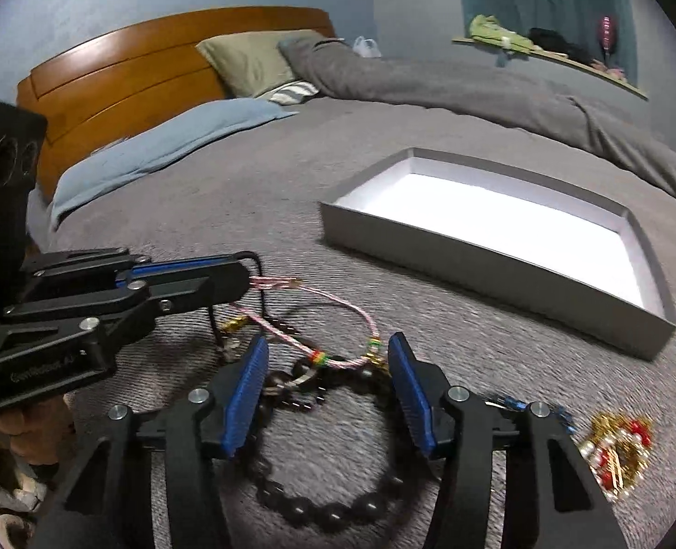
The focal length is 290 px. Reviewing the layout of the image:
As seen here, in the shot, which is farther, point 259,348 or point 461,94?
point 461,94

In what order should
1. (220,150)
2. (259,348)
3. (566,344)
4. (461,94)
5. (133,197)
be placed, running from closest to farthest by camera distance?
(259,348)
(566,344)
(133,197)
(220,150)
(461,94)

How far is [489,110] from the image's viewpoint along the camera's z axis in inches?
22.63

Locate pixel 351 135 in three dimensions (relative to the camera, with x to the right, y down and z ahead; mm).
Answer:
(28, -264, 499)

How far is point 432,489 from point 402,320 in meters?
0.097

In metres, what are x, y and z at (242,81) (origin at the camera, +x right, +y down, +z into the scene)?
(-0.367, -0.761, 0.892)

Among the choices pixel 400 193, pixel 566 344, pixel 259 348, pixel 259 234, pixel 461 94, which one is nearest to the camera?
pixel 259 348

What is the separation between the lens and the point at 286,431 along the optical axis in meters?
0.116

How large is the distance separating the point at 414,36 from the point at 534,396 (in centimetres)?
253.0

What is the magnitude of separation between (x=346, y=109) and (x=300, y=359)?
793 mm

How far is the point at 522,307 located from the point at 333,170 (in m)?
0.291

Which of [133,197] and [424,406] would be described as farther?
[133,197]

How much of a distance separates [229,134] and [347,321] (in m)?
0.680

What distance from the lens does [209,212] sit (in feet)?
1.002

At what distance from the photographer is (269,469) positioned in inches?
3.98

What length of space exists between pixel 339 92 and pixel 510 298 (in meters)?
0.976

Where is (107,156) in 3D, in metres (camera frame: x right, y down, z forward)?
(-0.573, -0.296, 0.491)

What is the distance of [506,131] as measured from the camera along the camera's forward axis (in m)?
0.510

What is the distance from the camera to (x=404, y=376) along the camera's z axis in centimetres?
9.0

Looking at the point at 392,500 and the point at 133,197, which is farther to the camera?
the point at 133,197

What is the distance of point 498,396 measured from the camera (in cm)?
11.5

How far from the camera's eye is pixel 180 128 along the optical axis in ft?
1.992

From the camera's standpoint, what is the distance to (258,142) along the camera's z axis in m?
0.538
